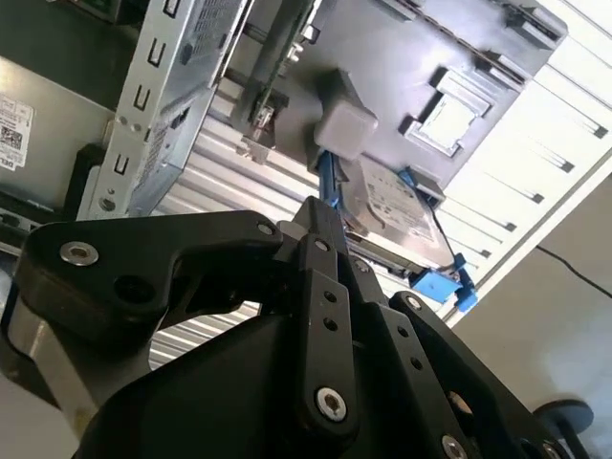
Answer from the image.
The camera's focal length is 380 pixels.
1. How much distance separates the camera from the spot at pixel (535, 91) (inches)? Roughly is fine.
13 inches
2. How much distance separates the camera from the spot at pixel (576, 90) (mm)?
336 millimeters
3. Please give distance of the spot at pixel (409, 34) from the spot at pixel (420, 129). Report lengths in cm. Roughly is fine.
8 centimeters
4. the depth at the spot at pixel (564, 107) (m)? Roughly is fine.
0.34 meters
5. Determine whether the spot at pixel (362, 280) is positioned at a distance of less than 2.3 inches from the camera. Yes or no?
no
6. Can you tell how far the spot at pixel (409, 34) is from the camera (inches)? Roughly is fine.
12 inches
